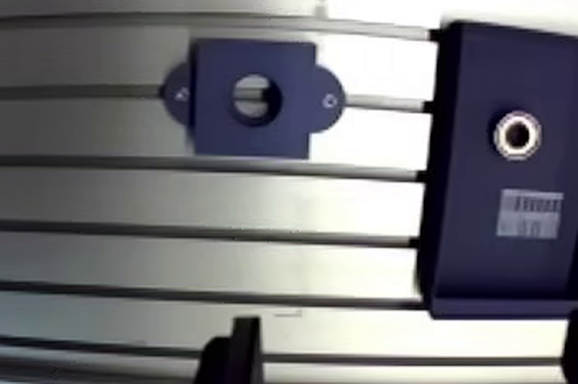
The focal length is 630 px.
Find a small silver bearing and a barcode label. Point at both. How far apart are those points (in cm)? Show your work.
Small silver bearing: at (518, 135), depth ≈ 42.2 cm
Barcode label: at (534, 215), depth ≈ 44.6 cm
Gap across the image ≈ 5.9 cm
Depth gap = 44.6 - 42.2 = 2.4 cm
Distance = sqrt(gap across the image^2 + depth gap^2) = sqrt(5.9^2 + 2.4^2) = 6.4 cm
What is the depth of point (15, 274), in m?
0.449
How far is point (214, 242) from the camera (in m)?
0.449
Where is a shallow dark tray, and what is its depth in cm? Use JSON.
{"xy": [467, 253], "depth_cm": 45.4}
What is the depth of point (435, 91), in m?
0.423
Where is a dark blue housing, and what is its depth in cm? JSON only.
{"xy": [252, 96], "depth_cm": 41.3}
